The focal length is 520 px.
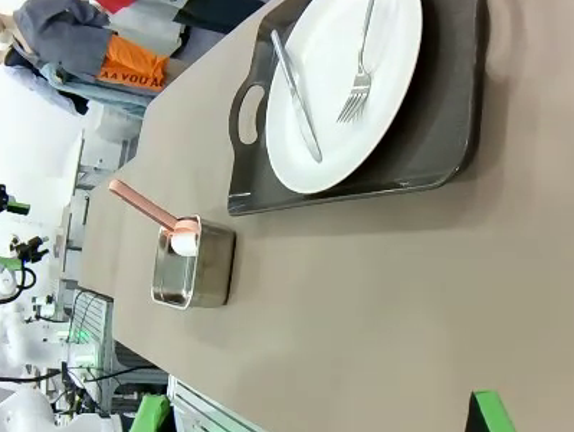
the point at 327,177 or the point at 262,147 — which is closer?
the point at 327,177

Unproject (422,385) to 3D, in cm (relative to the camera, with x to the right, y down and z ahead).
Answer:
(10.3, 12.9, 37.4)

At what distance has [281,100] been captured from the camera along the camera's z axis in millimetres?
619

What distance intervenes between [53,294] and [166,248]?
12.898 ft

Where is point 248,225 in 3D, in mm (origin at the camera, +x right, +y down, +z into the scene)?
(-51, 12, 678)

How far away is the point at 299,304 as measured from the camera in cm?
53.9

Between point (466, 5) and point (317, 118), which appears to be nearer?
point (466, 5)

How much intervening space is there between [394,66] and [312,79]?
0.147 meters

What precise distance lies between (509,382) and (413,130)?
22.6 cm

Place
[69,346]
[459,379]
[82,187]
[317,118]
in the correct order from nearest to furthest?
[459,379]
[317,118]
[69,346]
[82,187]

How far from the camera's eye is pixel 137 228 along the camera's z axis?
1.165 metres

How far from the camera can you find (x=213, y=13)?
7.612 ft

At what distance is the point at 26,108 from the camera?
14.442ft

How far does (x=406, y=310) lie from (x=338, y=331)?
0.090m

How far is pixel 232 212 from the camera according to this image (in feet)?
2.181

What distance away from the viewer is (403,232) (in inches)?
16.84

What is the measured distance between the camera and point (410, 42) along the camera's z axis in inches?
16.98

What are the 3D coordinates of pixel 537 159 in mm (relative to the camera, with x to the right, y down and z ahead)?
(170, -42, 328)

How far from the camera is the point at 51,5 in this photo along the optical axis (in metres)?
2.502

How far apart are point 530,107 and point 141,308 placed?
88.0 centimetres

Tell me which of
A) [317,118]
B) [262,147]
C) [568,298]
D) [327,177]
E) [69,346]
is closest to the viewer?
[568,298]

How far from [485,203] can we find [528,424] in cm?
15.9

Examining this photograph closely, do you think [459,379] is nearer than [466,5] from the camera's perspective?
Yes
